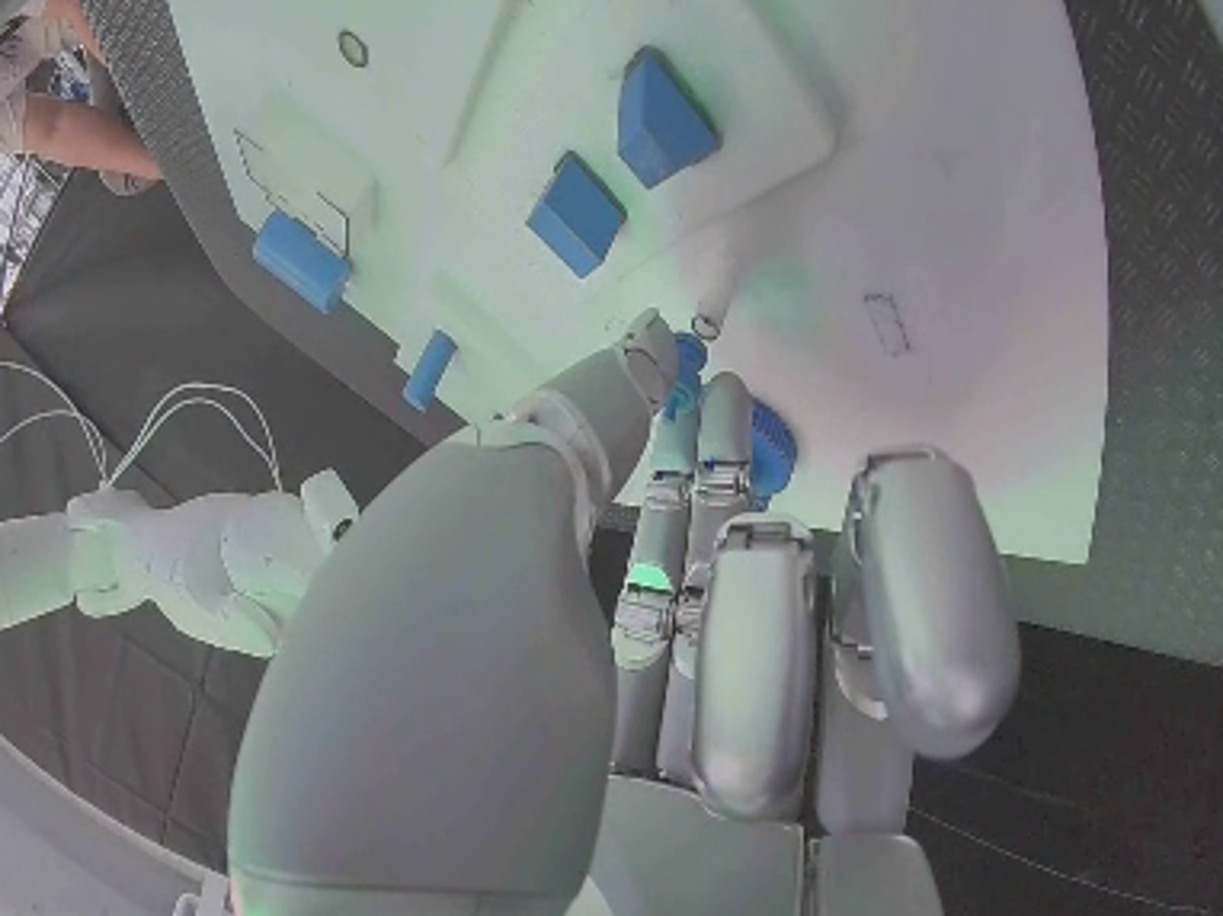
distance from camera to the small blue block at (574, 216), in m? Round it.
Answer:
0.10 m
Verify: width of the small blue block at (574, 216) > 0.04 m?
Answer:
no
